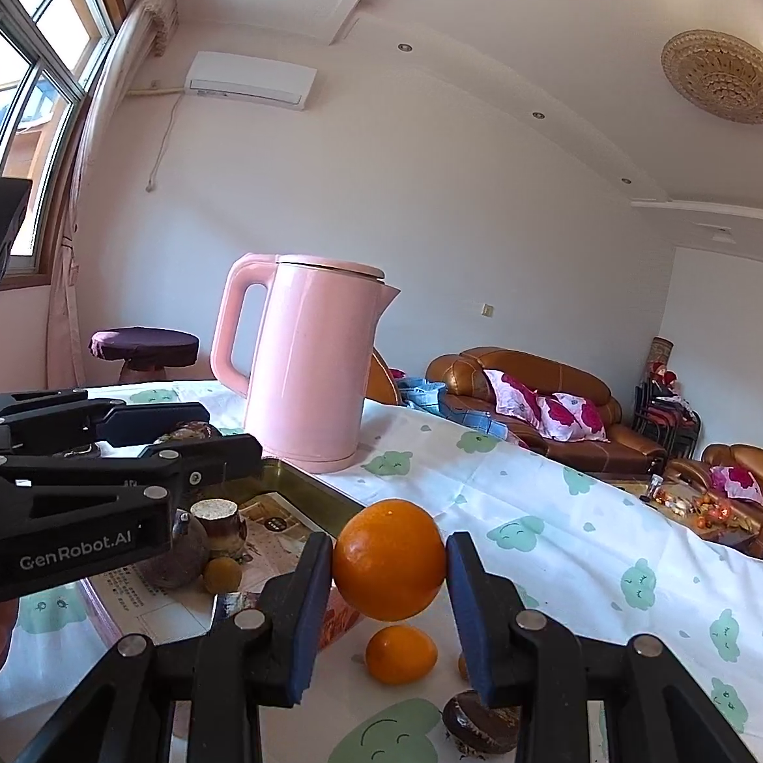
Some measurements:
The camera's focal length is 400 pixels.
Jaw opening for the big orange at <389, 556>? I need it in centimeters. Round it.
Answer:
3
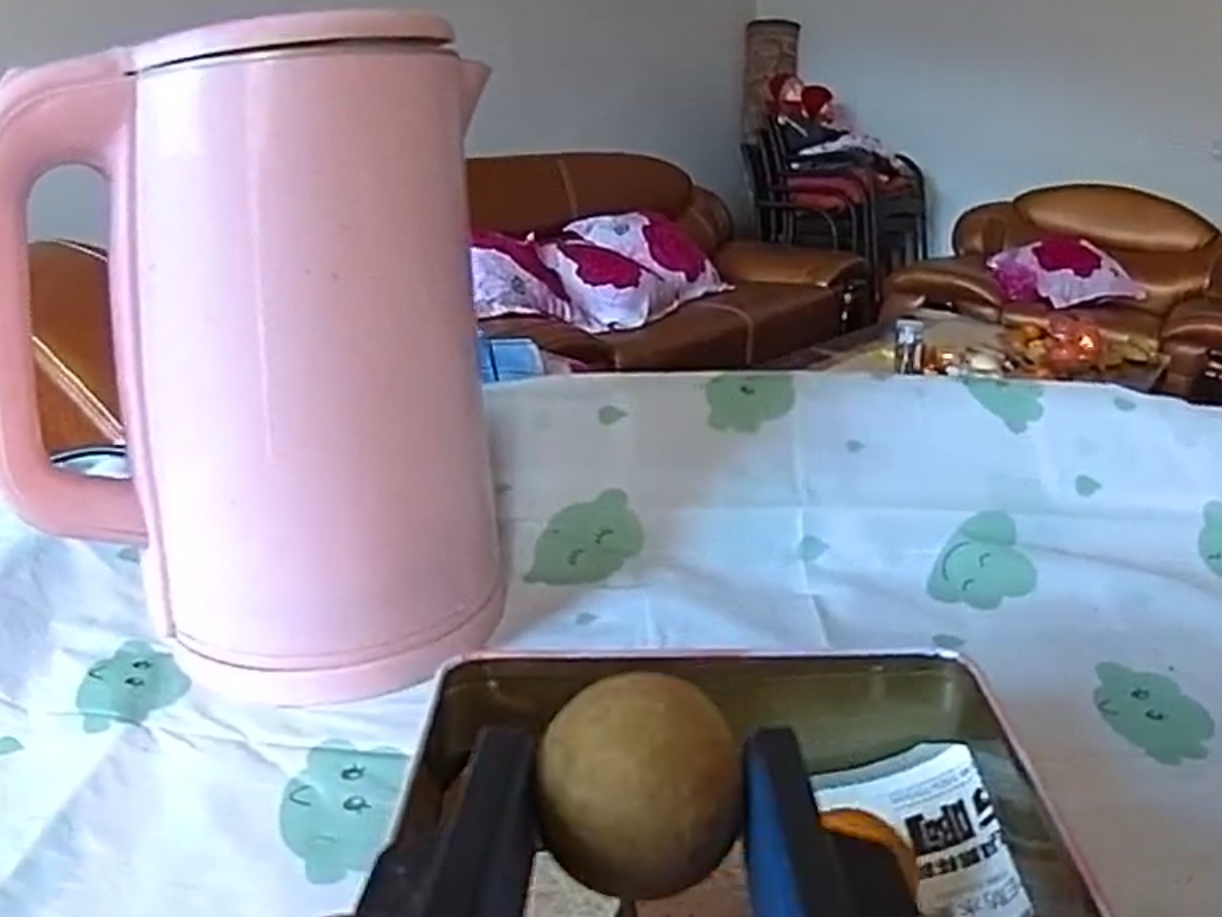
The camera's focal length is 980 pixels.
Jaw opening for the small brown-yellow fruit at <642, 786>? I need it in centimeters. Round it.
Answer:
2
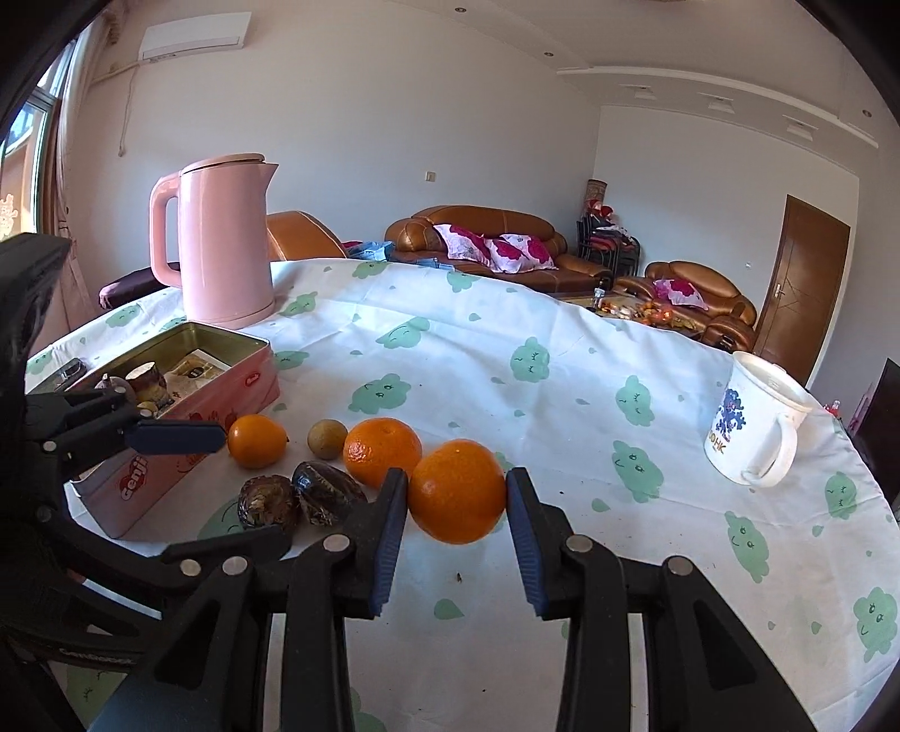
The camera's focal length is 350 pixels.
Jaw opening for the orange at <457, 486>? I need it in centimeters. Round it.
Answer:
3
